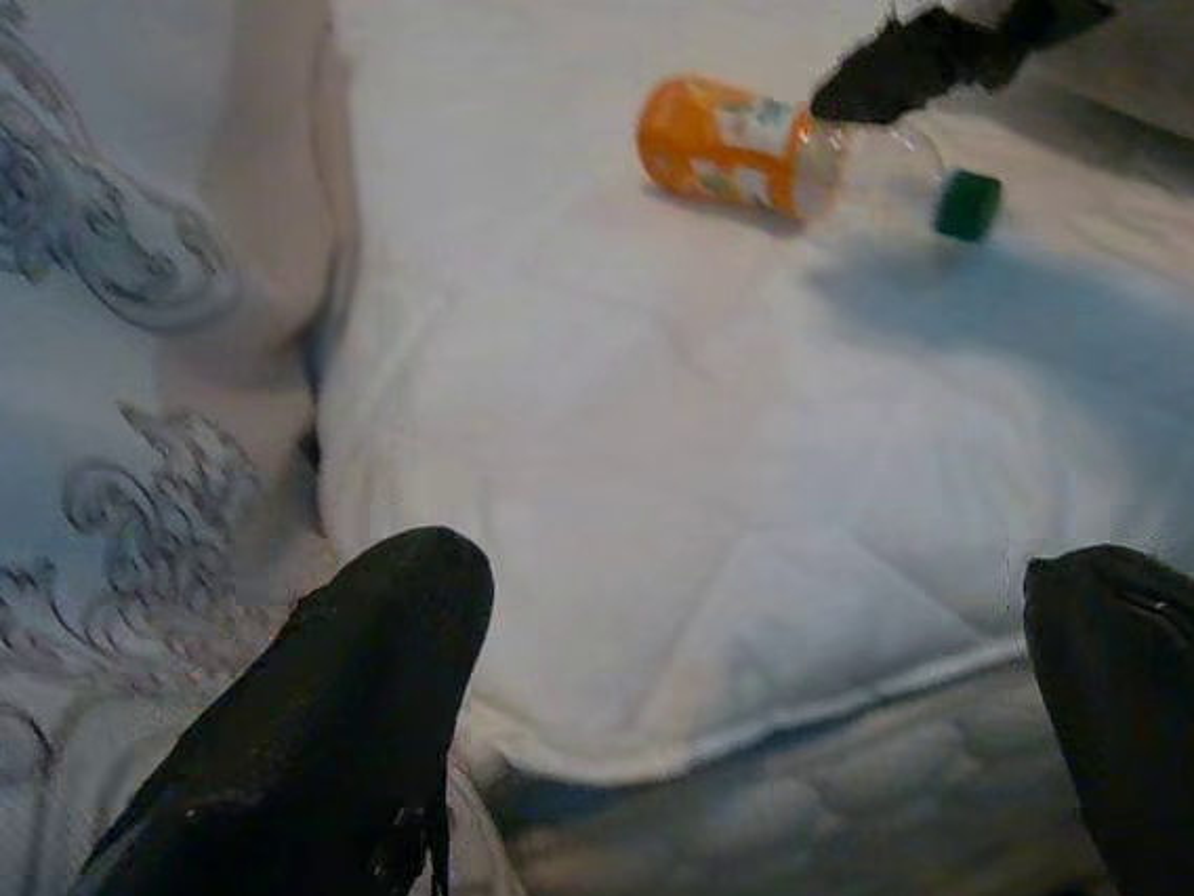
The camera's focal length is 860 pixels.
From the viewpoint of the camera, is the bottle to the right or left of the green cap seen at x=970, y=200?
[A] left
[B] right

[A]

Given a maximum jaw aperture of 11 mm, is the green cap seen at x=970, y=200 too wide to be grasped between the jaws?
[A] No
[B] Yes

[B]

